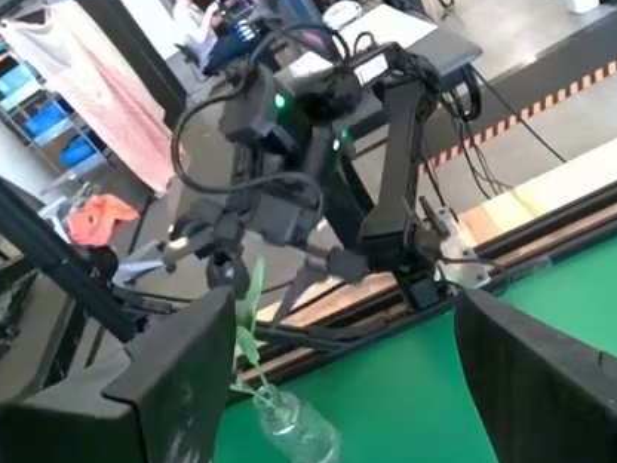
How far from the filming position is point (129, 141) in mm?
4167

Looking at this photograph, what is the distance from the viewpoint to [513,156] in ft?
7.555

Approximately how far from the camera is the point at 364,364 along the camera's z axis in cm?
66.8

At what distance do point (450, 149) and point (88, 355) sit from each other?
8.027 ft

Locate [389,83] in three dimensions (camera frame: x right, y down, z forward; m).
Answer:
(0.107, -0.196, 0.634)

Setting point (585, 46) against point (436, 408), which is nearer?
point (436, 408)

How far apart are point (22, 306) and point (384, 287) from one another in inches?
163.75

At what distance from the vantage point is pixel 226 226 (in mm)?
458

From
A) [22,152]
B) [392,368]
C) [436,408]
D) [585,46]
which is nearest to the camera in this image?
[436,408]

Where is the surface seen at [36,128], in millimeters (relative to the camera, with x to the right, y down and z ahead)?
(-2585, -979, 4480)

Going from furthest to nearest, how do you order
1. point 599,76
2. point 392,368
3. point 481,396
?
point 599,76
point 392,368
point 481,396

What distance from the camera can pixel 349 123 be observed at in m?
0.508

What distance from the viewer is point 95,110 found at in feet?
12.998

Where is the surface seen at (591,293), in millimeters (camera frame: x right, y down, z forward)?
(340, 74, 575)

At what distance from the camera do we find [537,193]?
0.733 m

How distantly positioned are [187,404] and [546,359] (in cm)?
5.6

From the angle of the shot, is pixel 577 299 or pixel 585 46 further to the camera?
pixel 585 46

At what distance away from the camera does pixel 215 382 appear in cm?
9.1

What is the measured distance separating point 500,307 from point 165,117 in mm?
5103

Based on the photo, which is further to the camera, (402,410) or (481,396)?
(402,410)

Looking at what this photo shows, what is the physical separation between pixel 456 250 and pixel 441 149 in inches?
70.61

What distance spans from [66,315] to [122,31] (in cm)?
283.4

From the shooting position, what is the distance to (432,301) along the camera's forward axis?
2.162 ft
